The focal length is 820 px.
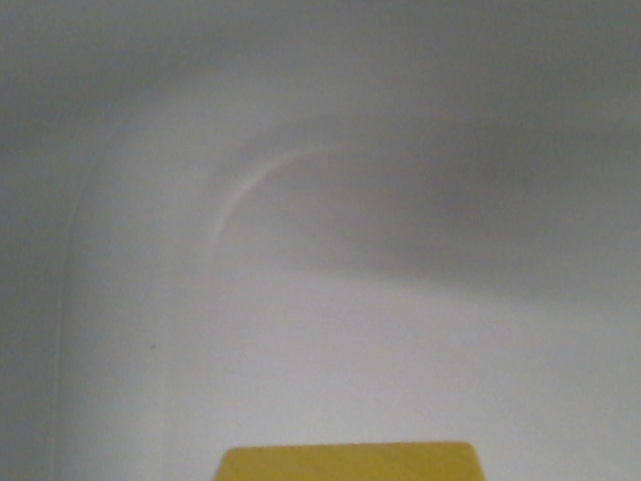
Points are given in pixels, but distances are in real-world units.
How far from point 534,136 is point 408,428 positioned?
3.74 inches

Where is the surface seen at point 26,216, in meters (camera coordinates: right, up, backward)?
(-0.084, 0.007, -0.241)

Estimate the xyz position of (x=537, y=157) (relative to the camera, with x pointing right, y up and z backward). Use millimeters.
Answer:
(62, 24, -236)

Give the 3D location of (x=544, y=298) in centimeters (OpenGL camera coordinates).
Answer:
(6.6, -1.7, -24.2)

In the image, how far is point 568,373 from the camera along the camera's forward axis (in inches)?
9.66

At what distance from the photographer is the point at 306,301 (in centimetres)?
24.6

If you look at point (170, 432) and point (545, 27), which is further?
point (170, 432)

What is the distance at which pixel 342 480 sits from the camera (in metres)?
0.138

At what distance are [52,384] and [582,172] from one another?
0.163 metres

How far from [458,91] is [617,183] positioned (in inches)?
2.08

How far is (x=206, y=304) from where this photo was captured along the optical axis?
0.815ft

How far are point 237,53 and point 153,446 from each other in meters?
0.121

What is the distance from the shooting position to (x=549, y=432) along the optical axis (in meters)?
0.248

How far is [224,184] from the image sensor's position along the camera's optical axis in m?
0.242

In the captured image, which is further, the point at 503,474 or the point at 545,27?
the point at 503,474

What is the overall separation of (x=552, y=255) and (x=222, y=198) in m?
0.098

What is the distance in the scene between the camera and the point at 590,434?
0.813ft

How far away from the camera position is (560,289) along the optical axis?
0.792ft

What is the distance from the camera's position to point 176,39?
0.762 feet
